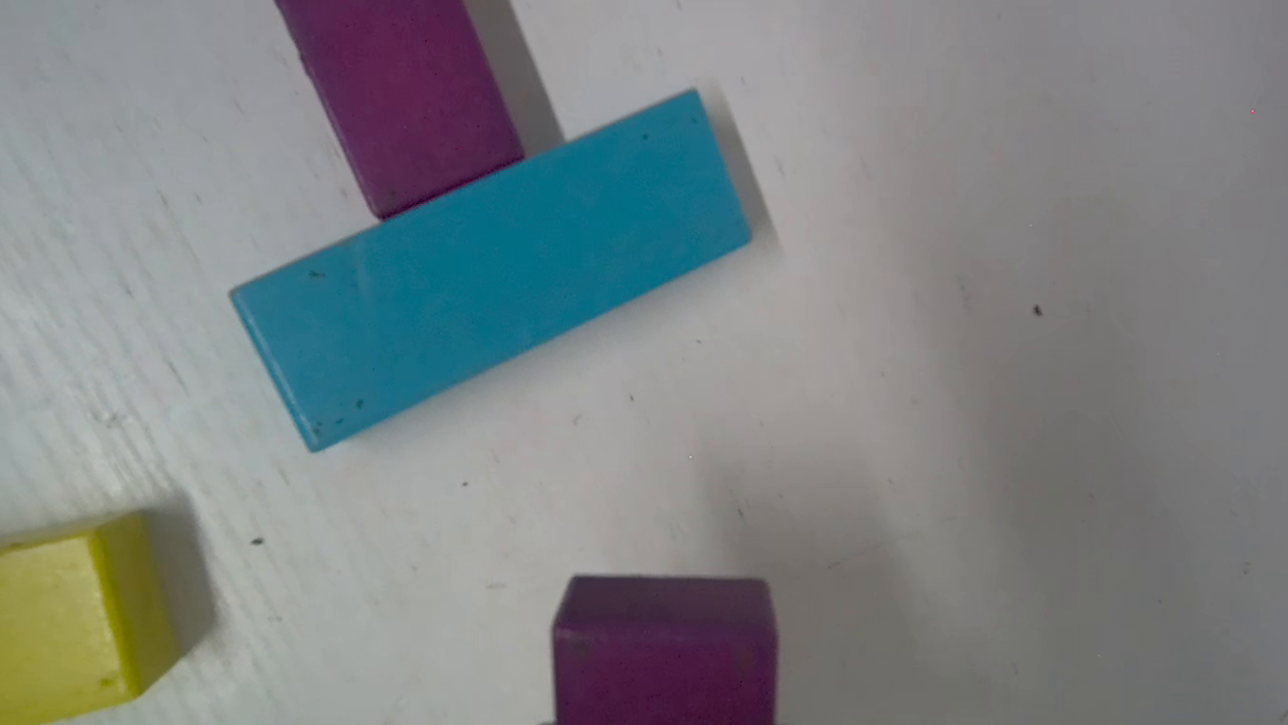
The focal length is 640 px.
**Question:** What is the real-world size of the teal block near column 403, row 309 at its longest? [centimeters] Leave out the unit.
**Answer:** 9.0

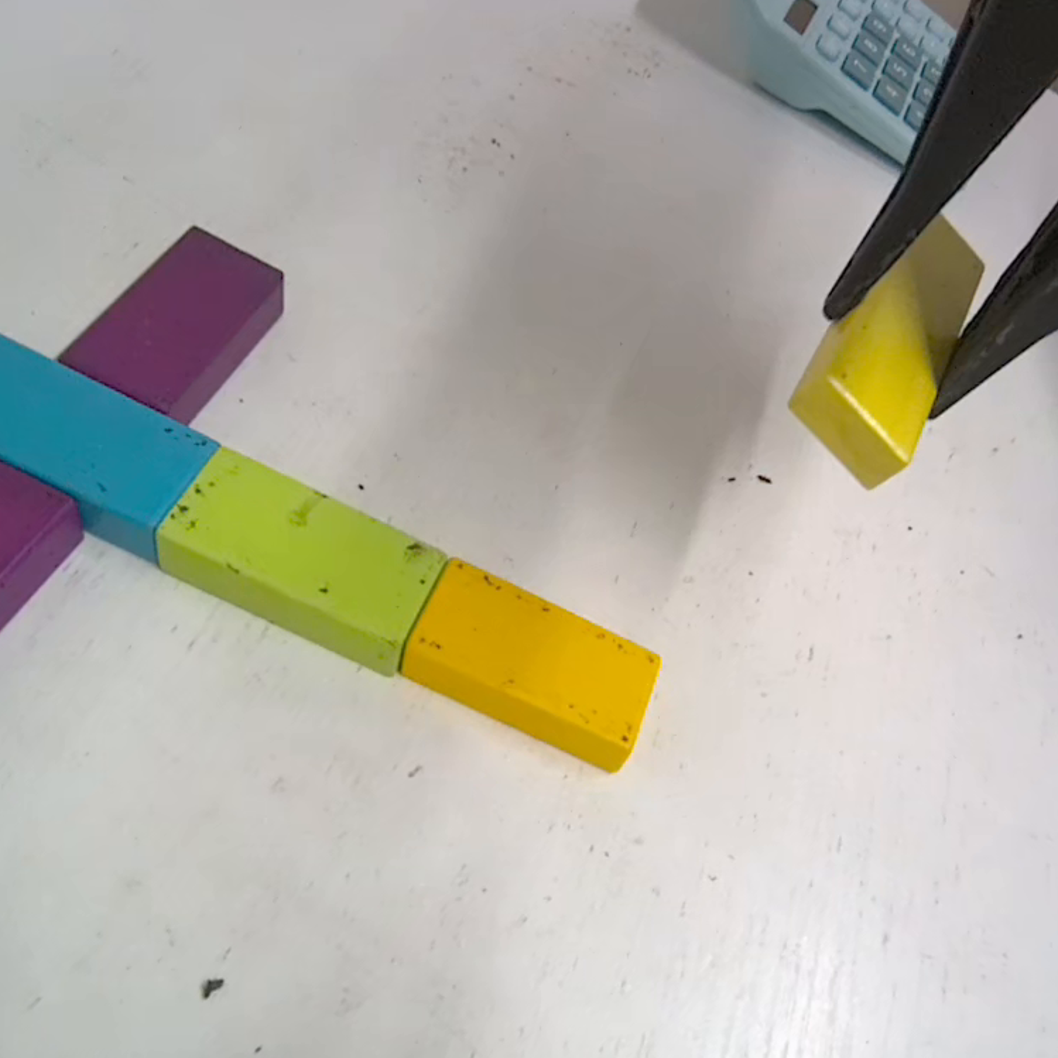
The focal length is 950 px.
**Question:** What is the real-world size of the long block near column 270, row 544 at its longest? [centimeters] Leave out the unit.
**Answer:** 6.0

